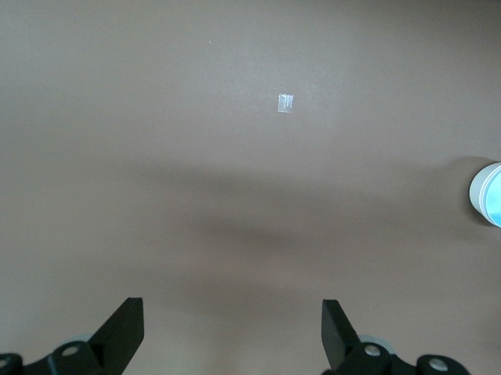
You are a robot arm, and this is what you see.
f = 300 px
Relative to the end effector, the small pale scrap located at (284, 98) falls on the right.
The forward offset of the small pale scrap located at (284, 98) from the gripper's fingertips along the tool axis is 37.4 cm.
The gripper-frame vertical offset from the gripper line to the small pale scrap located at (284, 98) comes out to 19.0 cm up.
